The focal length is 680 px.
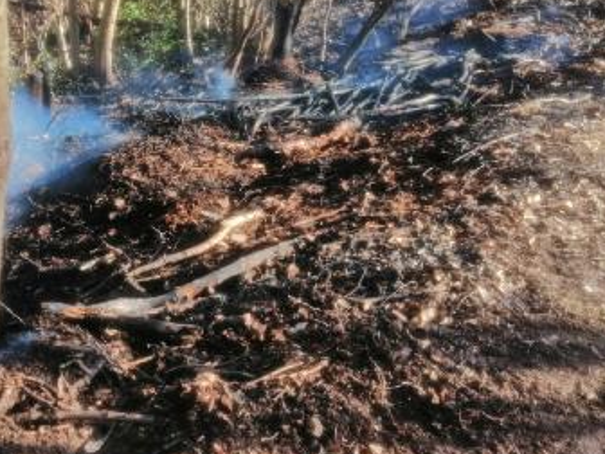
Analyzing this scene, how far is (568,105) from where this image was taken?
4.50 meters

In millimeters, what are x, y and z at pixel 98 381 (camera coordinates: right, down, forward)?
(-816, 613, 2711)

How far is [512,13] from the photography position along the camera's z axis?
680cm

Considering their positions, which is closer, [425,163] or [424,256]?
[424,256]

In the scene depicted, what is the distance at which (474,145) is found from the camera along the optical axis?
157 inches

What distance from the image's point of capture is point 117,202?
158 inches

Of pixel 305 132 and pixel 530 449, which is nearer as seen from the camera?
pixel 530 449

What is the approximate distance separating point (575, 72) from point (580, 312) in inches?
109

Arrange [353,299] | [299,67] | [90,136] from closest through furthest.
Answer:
[353,299]
[90,136]
[299,67]

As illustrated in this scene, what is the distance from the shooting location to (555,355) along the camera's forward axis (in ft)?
8.97

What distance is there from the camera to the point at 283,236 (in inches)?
132

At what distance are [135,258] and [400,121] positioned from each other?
83.7 inches

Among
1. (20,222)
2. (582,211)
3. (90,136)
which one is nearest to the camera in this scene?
(582,211)

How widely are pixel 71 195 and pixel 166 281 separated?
5.01 feet

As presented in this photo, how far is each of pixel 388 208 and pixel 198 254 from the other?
3.19 ft

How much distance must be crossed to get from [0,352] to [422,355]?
5.54 feet

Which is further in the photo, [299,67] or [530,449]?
[299,67]

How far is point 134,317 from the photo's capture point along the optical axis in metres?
2.88

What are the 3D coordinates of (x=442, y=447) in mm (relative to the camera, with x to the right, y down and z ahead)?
(451, 724, 2423)

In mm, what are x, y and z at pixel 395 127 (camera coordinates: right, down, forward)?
(604, -667, 4600)

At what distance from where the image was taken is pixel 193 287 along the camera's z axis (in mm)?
3028

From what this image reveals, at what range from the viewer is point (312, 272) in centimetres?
306

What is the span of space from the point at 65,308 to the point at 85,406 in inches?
19.0
